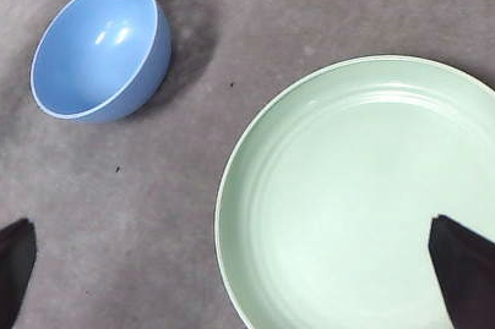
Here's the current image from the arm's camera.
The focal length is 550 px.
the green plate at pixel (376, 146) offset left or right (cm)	9 right
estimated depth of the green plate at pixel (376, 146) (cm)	36
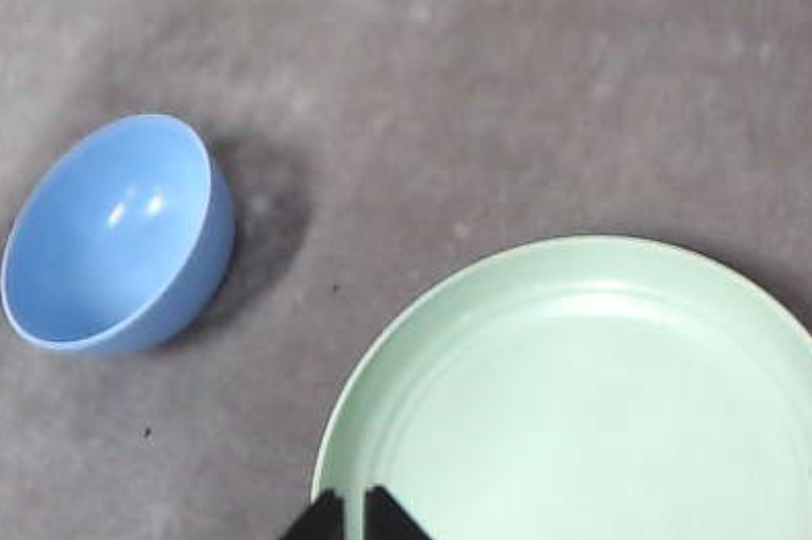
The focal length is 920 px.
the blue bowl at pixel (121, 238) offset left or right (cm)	13 left
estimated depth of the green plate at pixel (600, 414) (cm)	36
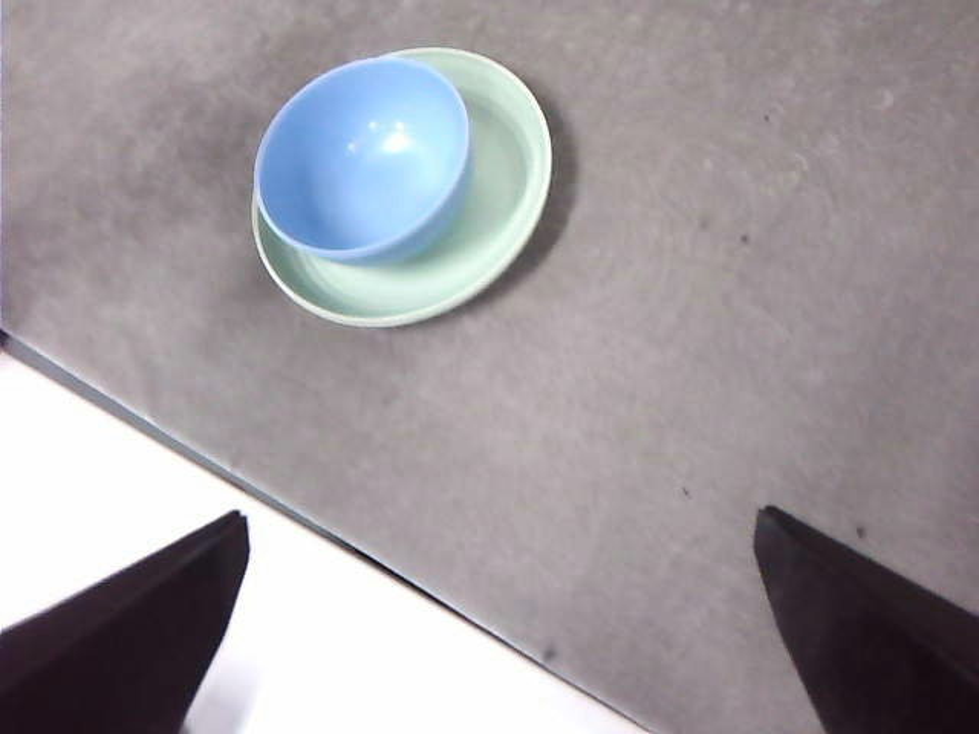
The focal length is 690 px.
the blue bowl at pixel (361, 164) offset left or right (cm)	9 left
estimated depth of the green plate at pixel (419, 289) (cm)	43
